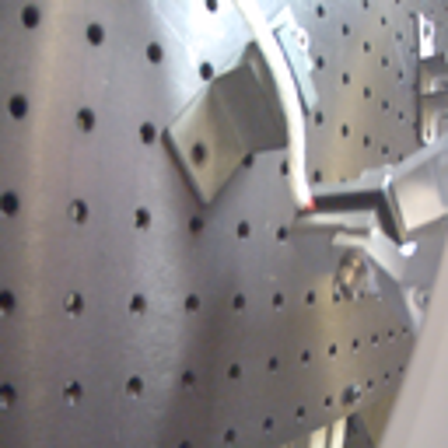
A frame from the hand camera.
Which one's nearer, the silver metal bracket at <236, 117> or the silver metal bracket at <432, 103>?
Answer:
the silver metal bracket at <236, 117>
